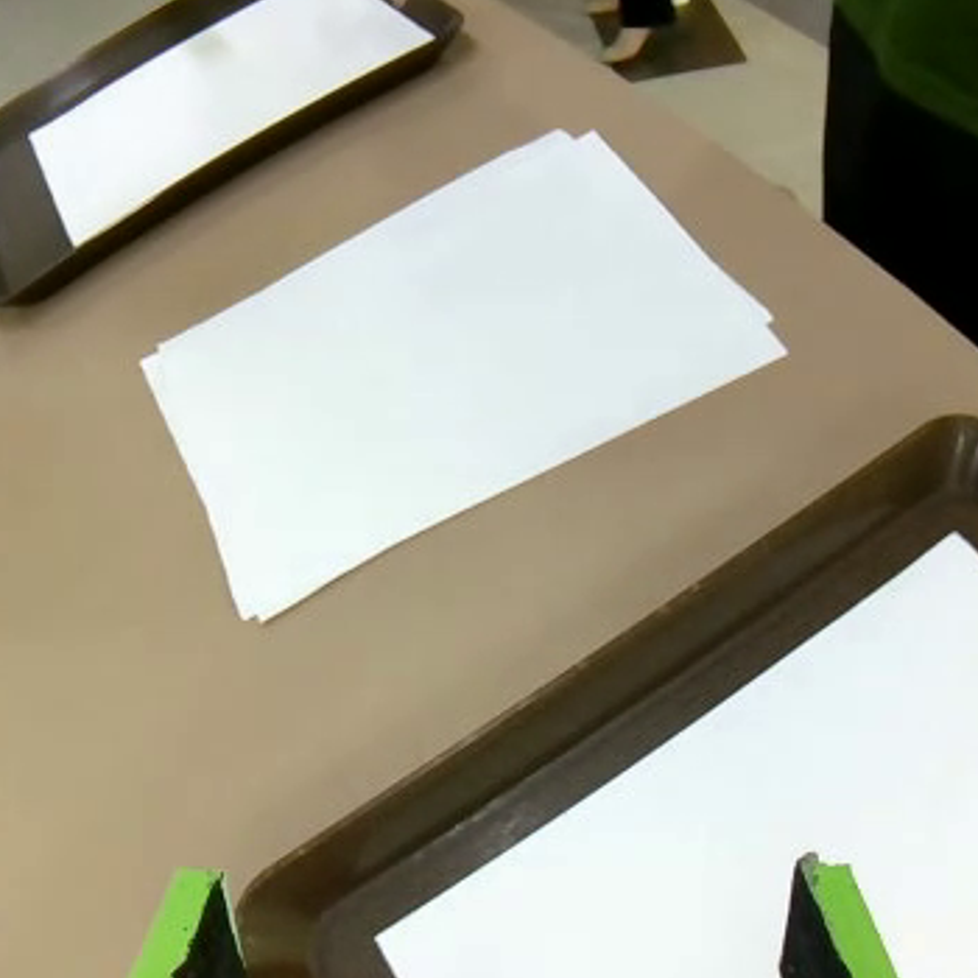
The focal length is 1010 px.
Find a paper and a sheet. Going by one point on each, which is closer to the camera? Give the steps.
Paper: pixel (931, 747), depth ≈ 36.6 cm
Sheet: pixel (535, 308), depth ≈ 52.2 cm
Depths: 36.6 < 52.2
Answer: paper
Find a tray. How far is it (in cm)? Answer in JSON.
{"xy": [1, 224], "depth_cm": 68.5}
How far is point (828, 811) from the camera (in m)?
0.365
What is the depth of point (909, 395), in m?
0.449
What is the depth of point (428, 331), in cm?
52.9
